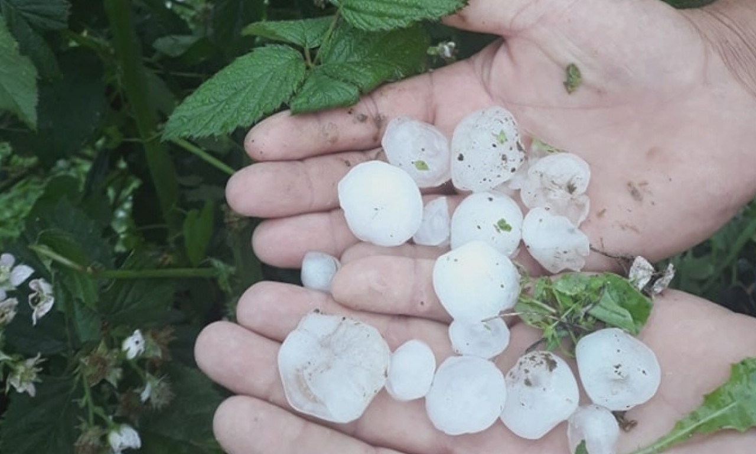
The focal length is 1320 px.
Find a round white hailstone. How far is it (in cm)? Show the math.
Location: (332, 366)
Edge pixels: (280, 373), (388, 359)
Apparent size = √((388 - 280)² + (373 - 359)²) = 109 px
Physical size ≈ 3.5 cm
Distance = focal length × physical size / apparent size = 1320 × 3.5 / 109 = 42.4 cm
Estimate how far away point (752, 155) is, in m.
0.477
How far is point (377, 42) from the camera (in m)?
0.448
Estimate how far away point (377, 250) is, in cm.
45.6
